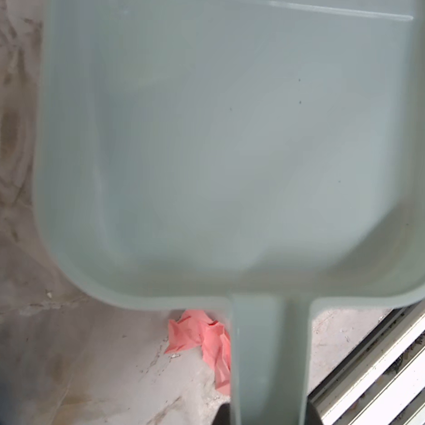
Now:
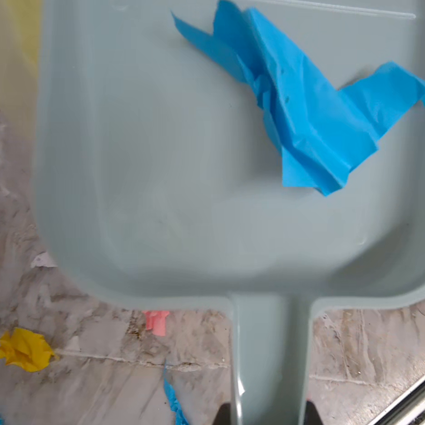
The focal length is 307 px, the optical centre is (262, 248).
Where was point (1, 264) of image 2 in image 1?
out of view
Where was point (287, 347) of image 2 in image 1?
moved
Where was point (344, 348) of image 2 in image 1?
hidden
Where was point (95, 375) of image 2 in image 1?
out of view
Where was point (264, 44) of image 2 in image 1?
out of view
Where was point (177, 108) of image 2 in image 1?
out of view
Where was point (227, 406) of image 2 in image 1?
on the gripper
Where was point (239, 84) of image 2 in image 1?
out of view
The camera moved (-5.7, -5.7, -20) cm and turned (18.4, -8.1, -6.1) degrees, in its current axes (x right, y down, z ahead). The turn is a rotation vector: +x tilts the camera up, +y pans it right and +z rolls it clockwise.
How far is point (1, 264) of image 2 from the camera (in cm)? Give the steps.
In image 1: out of view, so can't triangulate
Depth by eye ≈ 41.1 cm
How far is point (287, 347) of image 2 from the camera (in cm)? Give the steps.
In image 1: it moved, so can't triangulate
Depth by eye ≈ 8.3 cm
